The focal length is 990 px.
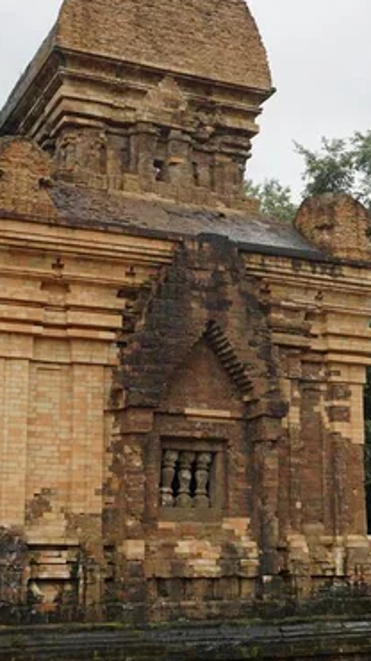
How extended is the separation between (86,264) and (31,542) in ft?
9.52

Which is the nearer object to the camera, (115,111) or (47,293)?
(47,293)

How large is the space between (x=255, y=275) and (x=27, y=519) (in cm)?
376

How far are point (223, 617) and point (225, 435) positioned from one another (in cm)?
192

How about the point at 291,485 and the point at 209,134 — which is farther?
the point at 209,134

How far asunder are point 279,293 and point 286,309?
0.20 m

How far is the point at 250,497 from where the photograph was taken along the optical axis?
1083cm

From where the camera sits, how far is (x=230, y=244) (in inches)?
434

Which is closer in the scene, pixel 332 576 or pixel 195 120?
pixel 332 576

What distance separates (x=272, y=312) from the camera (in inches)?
447

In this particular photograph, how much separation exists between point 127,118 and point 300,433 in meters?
4.58

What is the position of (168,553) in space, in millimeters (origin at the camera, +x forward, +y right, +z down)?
(10255, -176, 2308)

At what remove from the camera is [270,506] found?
422 inches

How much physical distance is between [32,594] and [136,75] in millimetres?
6756

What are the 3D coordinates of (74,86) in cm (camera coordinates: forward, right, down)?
(1243, -141, -309)

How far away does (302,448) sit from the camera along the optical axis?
1132 centimetres

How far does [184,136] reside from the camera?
41.7 ft

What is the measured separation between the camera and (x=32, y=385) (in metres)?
10.1

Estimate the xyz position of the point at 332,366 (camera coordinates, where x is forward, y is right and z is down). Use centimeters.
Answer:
(1170, 174, 42)

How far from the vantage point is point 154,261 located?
35.1 ft

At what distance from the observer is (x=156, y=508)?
1036cm
